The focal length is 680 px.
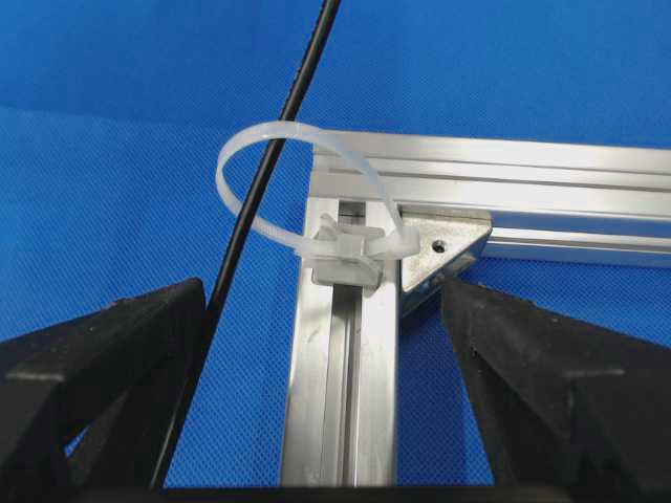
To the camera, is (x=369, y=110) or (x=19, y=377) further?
(x=369, y=110)

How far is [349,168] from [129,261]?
8.2 cm

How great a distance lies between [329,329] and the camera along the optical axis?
18.9 cm

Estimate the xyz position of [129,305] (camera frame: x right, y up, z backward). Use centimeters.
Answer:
(-3.8, -0.8, -12.8)

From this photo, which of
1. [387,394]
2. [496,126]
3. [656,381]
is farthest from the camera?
[496,126]

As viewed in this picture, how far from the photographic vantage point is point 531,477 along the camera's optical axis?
116 millimetres

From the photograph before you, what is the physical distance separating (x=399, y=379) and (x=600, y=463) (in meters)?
0.126

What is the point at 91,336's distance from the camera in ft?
0.359

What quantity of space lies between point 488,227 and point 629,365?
0.120m

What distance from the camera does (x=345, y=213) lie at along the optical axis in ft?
0.685

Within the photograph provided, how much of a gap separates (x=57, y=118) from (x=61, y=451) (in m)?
0.207

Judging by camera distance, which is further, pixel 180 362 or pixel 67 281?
pixel 67 281

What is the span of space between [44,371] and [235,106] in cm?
19.4

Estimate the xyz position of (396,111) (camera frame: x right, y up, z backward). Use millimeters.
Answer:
(26, 60, -272)

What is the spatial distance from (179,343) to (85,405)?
4.4cm

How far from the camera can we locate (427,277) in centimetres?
20.4

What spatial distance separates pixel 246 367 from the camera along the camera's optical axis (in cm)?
21.4

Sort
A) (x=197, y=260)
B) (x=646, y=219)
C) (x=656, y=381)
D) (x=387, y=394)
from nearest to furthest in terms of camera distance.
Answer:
1. (x=656, y=381)
2. (x=387, y=394)
3. (x=646, y=219)
4. (x=197, y=260)

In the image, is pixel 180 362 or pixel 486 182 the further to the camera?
pixel 486 182

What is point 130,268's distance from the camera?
23.2 cm

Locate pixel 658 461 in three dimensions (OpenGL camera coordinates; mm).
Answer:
(38, -23, -78)

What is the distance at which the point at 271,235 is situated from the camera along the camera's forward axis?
0.189 m

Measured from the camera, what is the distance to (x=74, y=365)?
0.097 meters
